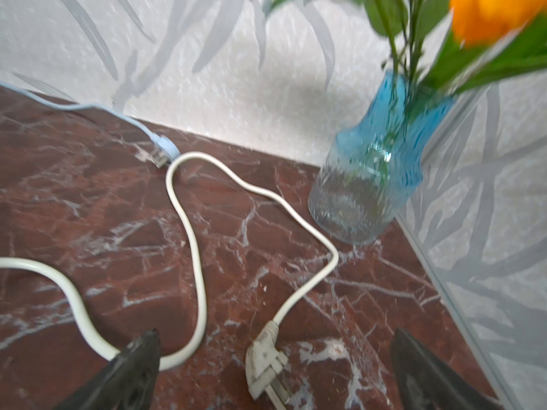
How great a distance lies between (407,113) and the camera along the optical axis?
0.254 metres

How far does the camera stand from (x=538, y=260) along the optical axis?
0.984 feet

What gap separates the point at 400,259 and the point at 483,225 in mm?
159

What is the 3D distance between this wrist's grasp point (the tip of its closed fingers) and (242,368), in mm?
126

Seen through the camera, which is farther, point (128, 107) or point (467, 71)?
point (128, 107)

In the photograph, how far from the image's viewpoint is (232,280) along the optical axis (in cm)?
24.5

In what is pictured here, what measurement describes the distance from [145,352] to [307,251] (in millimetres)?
240

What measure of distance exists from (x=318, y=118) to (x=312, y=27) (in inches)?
5.53

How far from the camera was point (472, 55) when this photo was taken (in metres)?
0.195

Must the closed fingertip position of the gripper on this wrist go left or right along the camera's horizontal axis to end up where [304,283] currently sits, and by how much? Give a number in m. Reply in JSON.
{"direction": "right", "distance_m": 0.035}

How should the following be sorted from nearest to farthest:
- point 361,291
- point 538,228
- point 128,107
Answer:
point 361,291 < point 538,228 < point 128,107

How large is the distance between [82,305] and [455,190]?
0.557m

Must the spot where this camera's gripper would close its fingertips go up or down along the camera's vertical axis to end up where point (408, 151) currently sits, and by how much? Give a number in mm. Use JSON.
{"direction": "up", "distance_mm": 109}

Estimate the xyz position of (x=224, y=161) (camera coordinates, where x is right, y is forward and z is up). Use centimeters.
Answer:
(-8.5, 39.8, 7.1)

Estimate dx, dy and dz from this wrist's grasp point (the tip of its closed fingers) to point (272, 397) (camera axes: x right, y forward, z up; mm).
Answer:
(-2, 72, -80)

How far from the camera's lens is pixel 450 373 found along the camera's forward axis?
6.7 centimetres

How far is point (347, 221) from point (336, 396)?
18.7cm

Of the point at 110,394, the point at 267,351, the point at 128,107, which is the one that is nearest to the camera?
the point at 110,394

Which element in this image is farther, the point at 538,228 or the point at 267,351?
the point at 538,228

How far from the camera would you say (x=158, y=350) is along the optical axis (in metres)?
0.093

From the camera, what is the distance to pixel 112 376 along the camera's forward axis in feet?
0.226

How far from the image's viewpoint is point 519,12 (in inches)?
3.54

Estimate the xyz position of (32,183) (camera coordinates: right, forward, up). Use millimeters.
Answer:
(-270, 259, 22)

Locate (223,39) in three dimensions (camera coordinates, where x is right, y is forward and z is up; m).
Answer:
(-0.083, 0.384, 0.256)

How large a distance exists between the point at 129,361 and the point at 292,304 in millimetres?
185

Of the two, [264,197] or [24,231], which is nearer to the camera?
[24,231]

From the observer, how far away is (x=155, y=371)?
0.091 m
